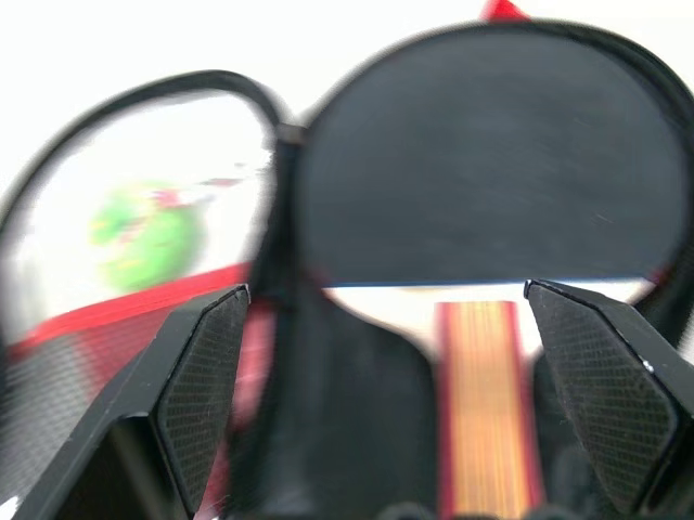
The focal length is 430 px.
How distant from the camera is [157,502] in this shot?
0.207 feet

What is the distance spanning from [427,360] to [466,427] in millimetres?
28

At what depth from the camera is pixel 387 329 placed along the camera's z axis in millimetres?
173

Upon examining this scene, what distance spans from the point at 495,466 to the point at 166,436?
0.111 metres

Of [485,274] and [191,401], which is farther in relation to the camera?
[485,274]

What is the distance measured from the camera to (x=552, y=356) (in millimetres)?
94

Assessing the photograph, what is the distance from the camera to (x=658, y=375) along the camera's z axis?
6.3 centimetres

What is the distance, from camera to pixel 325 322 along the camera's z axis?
18.1 centimetres

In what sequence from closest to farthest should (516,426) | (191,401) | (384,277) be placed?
(191,401) → (516,426) → (384,277)

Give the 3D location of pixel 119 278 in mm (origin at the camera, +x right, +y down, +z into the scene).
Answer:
(-122, 11, 233)

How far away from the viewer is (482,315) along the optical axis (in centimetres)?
16.2

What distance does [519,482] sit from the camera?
13.1cm

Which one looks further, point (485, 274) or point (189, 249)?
point (189, 249)

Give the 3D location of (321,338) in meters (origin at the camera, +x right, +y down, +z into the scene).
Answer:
(-0.009, 0.033, 0.178)

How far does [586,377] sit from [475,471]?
0.072 metres

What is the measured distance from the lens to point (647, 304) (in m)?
0.157

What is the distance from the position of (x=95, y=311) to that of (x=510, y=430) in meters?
0.191
